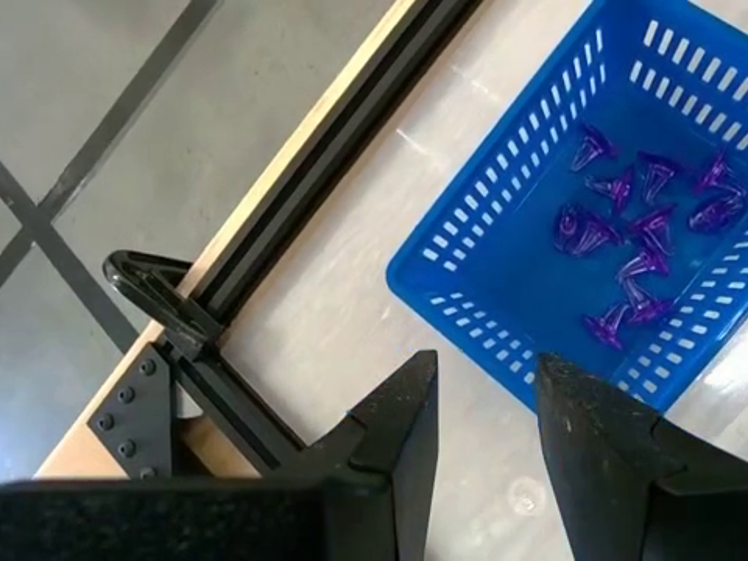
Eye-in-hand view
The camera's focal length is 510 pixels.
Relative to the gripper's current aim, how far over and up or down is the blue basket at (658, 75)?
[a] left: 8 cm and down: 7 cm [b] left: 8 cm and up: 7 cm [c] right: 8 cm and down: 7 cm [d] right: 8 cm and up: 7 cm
d
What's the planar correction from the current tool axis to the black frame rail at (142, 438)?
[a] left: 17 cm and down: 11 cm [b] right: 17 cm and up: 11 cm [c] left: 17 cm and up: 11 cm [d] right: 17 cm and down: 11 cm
a
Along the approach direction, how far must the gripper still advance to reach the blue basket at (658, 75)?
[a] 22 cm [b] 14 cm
b
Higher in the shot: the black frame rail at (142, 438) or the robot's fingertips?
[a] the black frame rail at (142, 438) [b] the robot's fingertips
b
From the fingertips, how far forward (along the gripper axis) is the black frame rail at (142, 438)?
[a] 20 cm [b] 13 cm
b
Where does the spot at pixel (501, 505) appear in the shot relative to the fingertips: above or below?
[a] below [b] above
a
